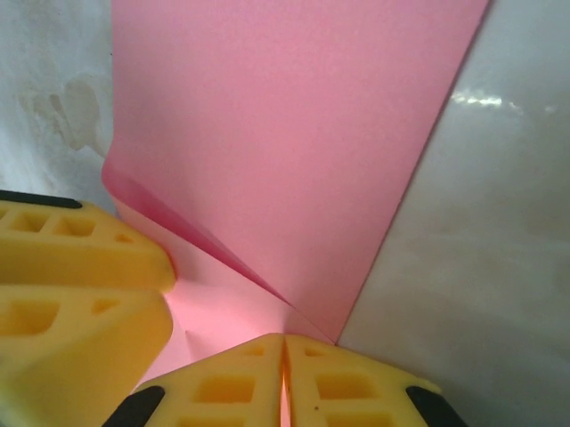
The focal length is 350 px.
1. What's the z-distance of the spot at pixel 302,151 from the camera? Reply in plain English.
It's 71 millimeters away.
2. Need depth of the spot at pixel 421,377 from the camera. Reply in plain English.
Estimated at 69 millimeters.
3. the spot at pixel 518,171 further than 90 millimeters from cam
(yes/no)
no
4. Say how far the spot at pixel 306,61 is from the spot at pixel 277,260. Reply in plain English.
Just about 44 millimeters.
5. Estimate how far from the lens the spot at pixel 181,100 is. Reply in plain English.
89 millimeters.
